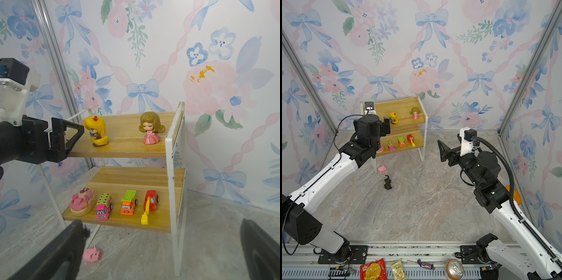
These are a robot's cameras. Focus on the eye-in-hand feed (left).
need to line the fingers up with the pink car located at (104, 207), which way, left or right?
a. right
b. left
b
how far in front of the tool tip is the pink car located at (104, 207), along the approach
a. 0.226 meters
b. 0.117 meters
a
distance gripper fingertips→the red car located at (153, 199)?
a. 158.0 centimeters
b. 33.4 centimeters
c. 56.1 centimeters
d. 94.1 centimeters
b
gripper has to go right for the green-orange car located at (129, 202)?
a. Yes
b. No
b
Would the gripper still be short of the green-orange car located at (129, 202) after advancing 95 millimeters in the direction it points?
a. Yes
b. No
a
